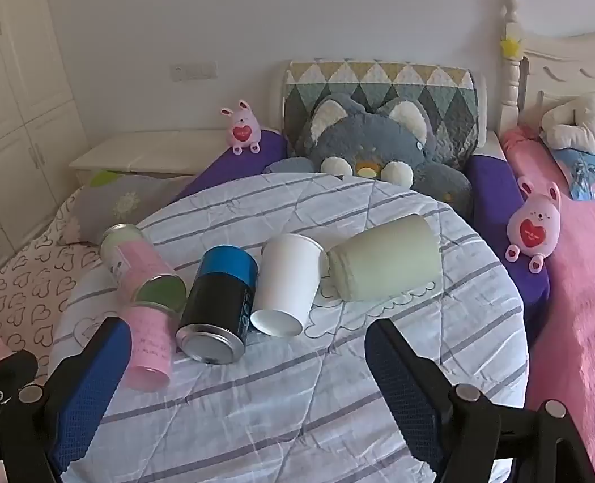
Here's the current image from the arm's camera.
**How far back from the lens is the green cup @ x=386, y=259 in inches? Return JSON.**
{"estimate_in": 13.5}

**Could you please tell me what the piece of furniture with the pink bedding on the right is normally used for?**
Sleeping on

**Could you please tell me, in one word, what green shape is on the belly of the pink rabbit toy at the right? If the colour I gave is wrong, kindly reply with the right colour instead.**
Red

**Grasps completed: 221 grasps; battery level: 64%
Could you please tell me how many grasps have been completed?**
So far, 221 grasps have been completed.

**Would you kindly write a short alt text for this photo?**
Cups and cans before a robot gripper in a bedroom

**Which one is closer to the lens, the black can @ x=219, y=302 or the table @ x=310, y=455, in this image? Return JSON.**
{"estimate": "table"}

